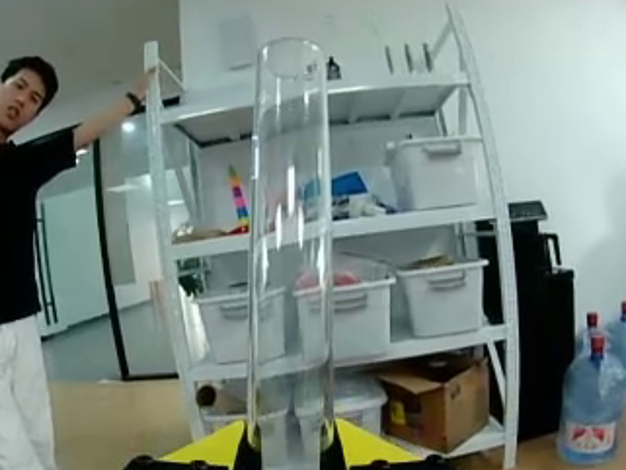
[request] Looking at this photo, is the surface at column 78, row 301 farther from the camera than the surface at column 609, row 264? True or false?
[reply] True
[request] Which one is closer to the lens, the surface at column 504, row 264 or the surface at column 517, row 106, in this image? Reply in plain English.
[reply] Comparing the surface at column 504, row 264 and the surface at column 517, row 106, the smaller distance from the camera belongs to the surface at column 504, row 264.
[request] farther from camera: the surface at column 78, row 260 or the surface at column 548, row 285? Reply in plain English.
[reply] Of the two, the surface at column 78, row 260 and the surface at column 548, row 285, the farther is the surface at column 78, row 260.
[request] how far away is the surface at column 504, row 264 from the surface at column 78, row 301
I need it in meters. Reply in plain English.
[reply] Taking depth into account, the surface at column 78, row 301 and the surface at column 504, row 264 are 3.37 meters apart.
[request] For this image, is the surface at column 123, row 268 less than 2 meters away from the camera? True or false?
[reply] False
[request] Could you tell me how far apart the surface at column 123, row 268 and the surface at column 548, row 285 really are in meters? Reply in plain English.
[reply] The distance of the surface at column 123, row 268 from the surface at column 548, row 285 is about 3.06 meters.
